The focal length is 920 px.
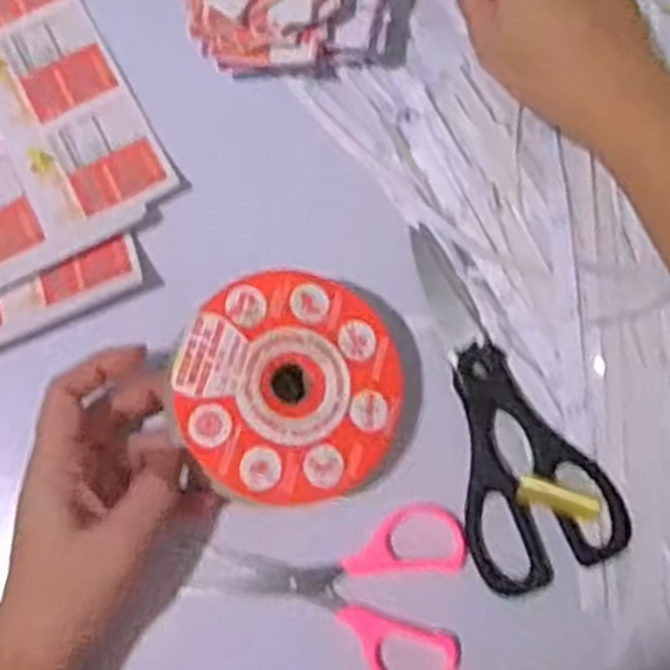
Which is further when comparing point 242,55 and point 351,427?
point 242,55

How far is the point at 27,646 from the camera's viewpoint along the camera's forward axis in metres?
0.398

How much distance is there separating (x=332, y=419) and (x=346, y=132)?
0.547 feet

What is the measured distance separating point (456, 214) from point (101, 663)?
28.5 centimetres

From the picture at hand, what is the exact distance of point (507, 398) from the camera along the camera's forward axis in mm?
479

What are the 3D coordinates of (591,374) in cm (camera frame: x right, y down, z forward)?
(13.1, 2.0, 47.2)

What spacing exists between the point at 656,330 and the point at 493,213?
0.336ft

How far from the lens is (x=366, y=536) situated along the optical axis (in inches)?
18.48

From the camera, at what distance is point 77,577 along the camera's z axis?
0.404 metres

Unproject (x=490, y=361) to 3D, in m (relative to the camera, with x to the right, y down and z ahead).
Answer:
(0.081, 0.013, 0.481)

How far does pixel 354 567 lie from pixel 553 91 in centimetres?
25.0

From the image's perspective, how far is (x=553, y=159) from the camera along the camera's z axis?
0.491 metres

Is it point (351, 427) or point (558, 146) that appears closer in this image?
point (351, 427)

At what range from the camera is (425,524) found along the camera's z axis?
0.469 m

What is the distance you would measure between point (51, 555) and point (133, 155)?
22.0 cm

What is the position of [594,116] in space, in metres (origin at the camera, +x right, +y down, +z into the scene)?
(0.117, -0.099, 0.412)

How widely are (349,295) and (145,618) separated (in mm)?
189

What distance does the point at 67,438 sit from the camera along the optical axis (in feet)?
1.371

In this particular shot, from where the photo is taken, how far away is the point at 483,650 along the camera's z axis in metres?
0.457

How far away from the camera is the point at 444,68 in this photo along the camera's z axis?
51.4 centimetres
